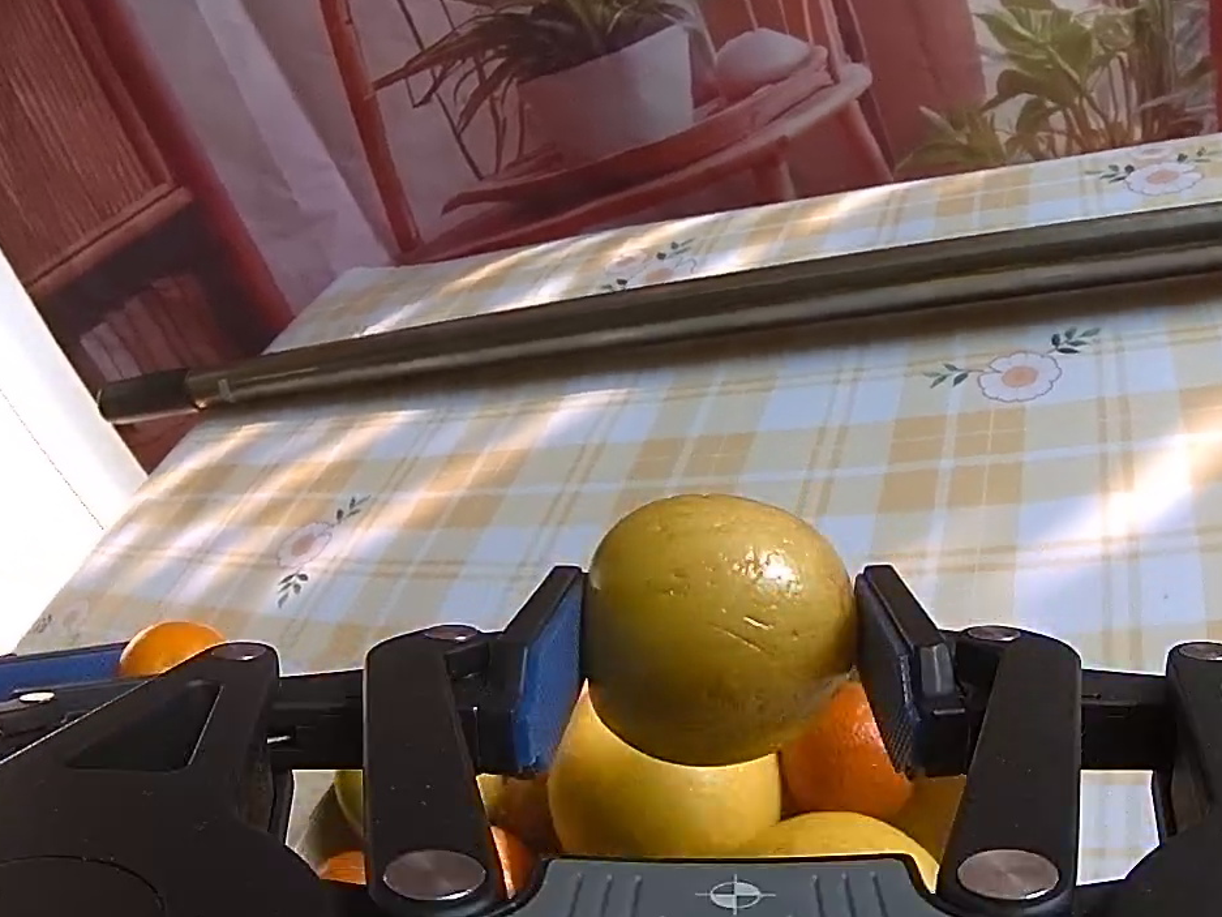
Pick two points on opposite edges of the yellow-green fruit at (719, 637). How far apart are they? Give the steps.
Actual span ≈ 3.9 cm
Endpoints: (719, 495), (719, 763)
Apparent span = 763 - 495 = 268 px
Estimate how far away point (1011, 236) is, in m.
0.39
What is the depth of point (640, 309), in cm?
45.3
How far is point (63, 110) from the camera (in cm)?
61.7
